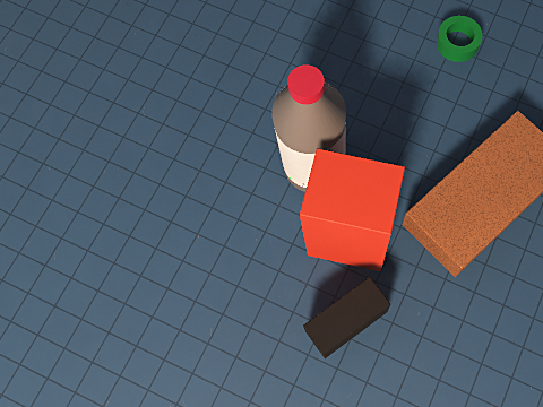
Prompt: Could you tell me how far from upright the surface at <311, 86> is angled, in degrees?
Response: 90 deg

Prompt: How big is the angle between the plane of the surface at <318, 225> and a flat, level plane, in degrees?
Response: 90 deg

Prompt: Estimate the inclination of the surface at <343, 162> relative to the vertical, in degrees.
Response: 90 deg

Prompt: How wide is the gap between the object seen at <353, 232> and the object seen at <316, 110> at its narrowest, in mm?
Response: 9 mm

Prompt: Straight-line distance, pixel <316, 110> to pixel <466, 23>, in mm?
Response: 283 mm

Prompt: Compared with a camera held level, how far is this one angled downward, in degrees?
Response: 71 deg

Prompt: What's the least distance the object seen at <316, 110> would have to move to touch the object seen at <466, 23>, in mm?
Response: 166 mm

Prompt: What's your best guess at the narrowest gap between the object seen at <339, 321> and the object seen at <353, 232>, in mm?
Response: 18 mm

